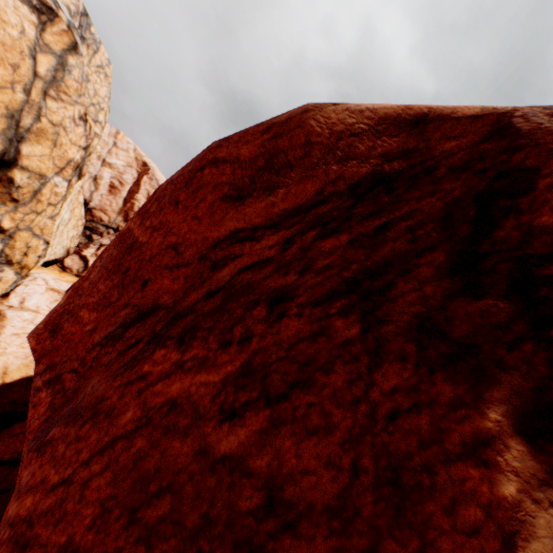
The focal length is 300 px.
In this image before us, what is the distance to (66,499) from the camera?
2.18 metres

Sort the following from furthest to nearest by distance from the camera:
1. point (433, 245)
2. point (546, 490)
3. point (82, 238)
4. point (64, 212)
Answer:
point (82, 238), point (64, 212), point (433, 245), point (546, 490)

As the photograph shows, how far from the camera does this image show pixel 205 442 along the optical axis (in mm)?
1897

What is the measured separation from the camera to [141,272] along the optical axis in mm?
3250

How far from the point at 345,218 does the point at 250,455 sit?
188cm

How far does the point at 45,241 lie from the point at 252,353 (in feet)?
78.9

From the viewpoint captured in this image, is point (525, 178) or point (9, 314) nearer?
point (525, 178)

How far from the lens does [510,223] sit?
2.04m

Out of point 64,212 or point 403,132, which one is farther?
point 64,212

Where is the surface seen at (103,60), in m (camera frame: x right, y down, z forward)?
(-12.41, -15.48, 22.71)

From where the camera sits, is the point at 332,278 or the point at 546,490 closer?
the point at 546,490

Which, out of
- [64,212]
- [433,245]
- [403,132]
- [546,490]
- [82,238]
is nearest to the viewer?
[546,490]

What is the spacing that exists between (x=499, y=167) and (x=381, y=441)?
224 centimetres

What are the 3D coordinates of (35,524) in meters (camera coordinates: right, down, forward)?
(-1.74, 1.79, 2.21)

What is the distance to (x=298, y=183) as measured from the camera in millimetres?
2860

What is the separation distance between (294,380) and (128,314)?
7.11 ft

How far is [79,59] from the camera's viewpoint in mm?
17866

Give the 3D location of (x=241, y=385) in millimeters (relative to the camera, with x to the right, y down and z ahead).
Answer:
(-227, 717, 1992)

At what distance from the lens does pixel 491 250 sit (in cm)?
200

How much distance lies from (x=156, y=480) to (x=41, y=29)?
73.1ft

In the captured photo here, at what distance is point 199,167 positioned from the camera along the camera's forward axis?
3.09m

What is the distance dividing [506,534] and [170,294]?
2829 mm

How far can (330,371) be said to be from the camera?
1.77 meters
